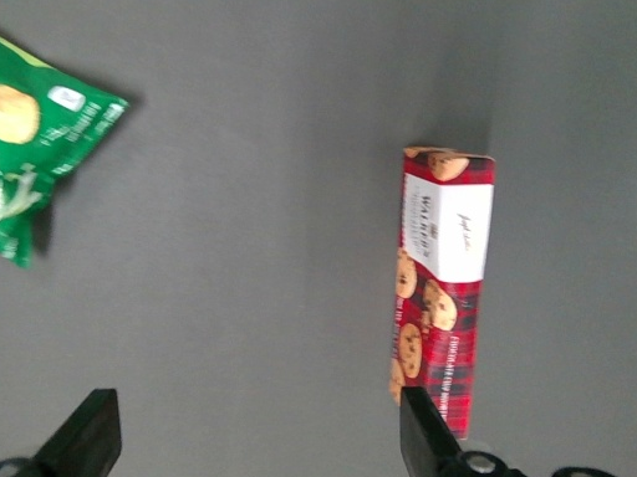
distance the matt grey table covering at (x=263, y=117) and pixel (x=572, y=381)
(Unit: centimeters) 41.3
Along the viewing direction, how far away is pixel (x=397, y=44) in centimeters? 40.2
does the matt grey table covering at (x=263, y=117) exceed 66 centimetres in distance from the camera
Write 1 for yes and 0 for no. 0
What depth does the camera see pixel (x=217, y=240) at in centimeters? 42.9
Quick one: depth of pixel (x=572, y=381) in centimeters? 51.3
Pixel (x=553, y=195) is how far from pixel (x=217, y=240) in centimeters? 31.0
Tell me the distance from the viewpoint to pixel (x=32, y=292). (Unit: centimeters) 42.2
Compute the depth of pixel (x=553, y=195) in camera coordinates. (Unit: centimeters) 45.4
